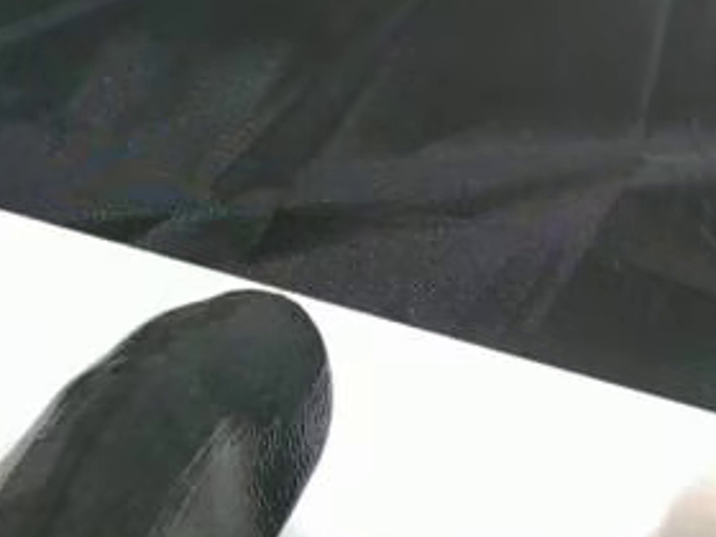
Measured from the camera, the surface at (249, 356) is 0.086 m away.
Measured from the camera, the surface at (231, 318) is 0.090 m away.
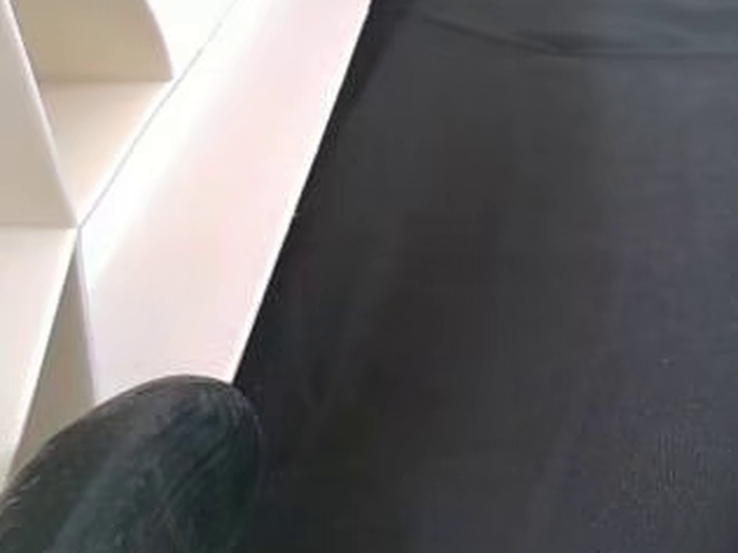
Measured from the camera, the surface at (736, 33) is 0.324 m away.
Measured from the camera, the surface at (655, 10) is 0.350 m away.
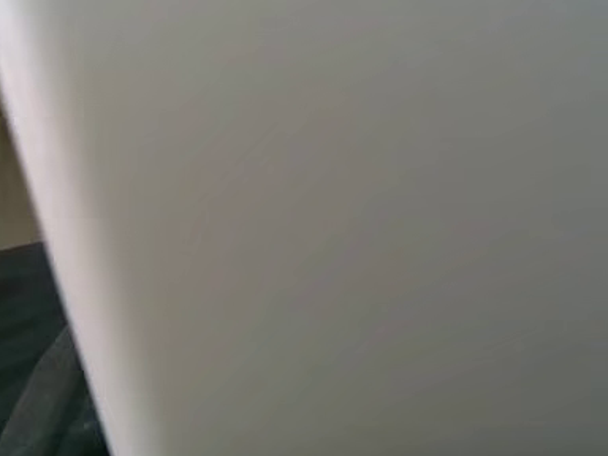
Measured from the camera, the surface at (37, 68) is 0.046 m away.
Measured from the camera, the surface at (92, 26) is 0.044 m away.
